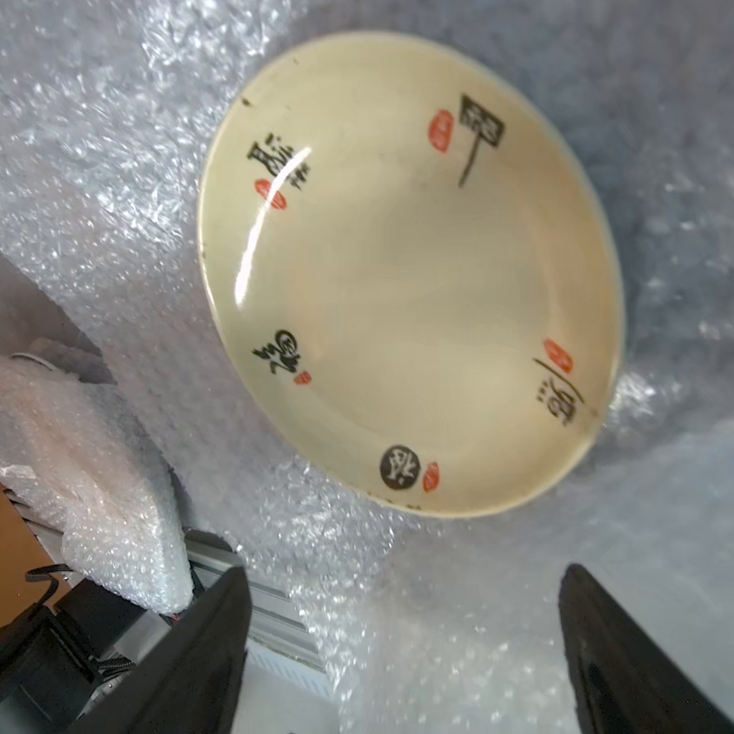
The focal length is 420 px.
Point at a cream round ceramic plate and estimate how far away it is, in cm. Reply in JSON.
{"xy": [411, 258], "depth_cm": 13.5}
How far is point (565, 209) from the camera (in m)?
0.108
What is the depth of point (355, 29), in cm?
12.0
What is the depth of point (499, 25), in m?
0.107
